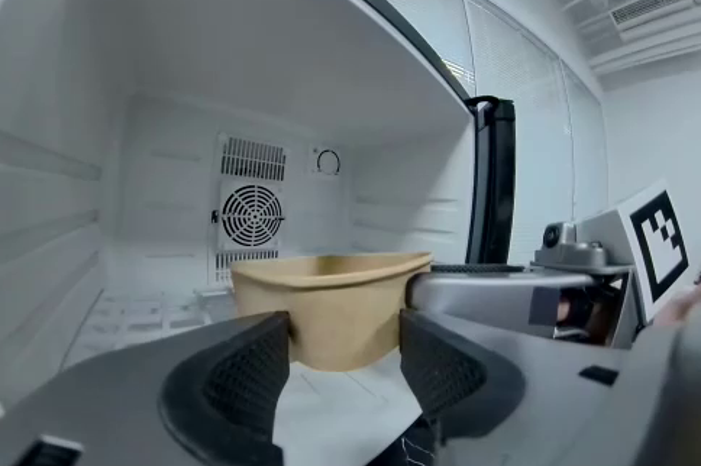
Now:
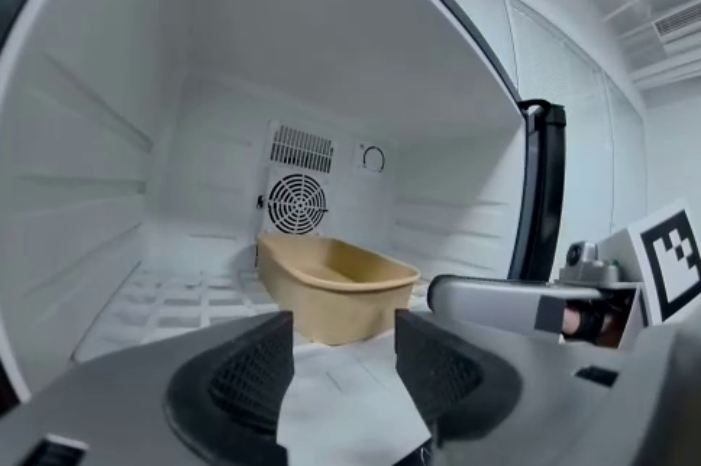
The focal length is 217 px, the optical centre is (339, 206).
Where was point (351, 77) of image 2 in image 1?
[292, 86]
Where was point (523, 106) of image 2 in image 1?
[471, 103]
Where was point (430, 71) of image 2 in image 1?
[370, 77]
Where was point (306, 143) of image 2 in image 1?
[257, 153]
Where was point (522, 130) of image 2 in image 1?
[470, 128]
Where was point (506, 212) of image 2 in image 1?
[457, 208]
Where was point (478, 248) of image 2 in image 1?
[433, 244]
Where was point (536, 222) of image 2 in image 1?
[489, 212]
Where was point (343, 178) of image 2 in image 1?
[298, 185]
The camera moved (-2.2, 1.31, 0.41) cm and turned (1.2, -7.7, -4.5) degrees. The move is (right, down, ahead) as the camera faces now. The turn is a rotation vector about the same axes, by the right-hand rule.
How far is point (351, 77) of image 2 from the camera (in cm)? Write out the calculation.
Match in image 1: (292, 86)
Lens distortion: too large to triangulate
Depth ~ 20.2 cm
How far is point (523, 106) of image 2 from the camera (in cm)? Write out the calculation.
Match in image 1: (471, 103)
Lens distortion: too large to triangulate
Depth ~ 20.6 cm
